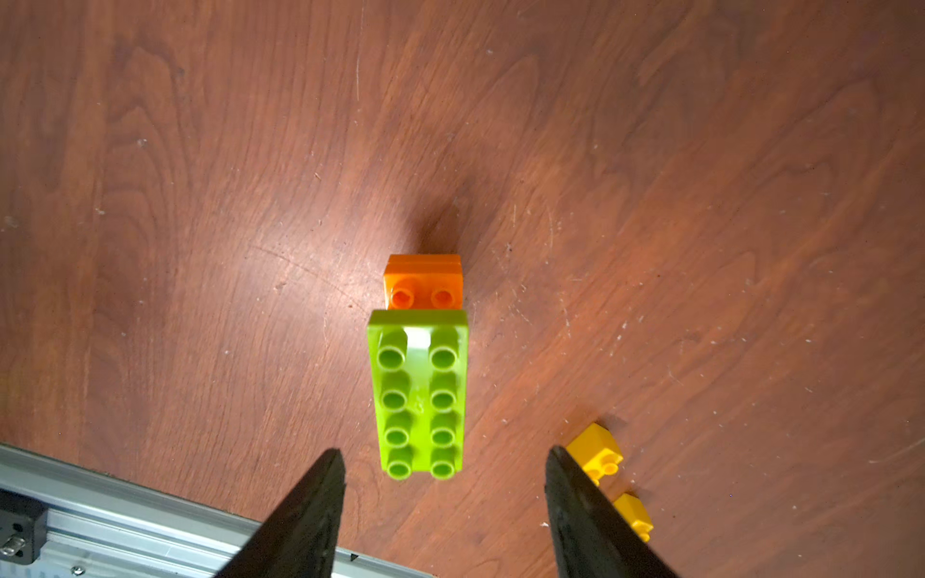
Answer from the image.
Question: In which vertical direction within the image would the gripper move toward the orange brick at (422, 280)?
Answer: Up

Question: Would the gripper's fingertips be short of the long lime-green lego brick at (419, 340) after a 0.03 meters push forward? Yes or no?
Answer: No

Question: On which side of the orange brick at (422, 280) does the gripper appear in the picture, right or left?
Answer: Right

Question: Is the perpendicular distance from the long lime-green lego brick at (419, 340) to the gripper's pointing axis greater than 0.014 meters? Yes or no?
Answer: Yes

